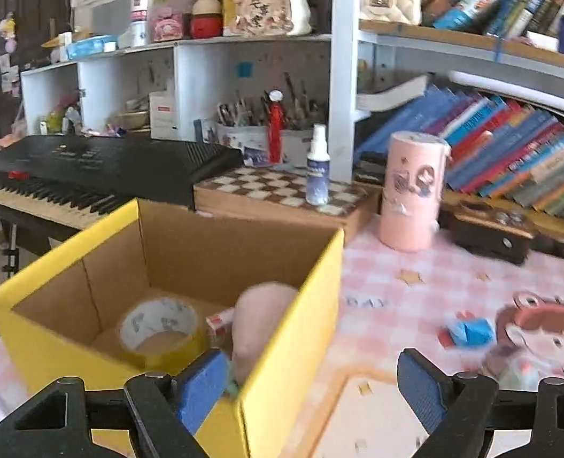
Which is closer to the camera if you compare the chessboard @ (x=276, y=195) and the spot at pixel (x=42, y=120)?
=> Of the chessboard @ (x=276, y=195) and the spot at pixel (x=42, y=120), the shallower in depth is the chessboard @ (x=276, y=195).
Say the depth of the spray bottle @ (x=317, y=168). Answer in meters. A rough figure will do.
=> Along the camera's viewing axis, the spray bottle @ (x=317, y=168) is 0.56 metres out.
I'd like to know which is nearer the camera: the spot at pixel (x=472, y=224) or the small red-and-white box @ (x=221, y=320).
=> Of the spot at pixel (x=472, y=224) and the small red-and-white box @ (x=221, y=320), the one in front from the camera's view is the small red-and-white box @ (x=221, y=320).
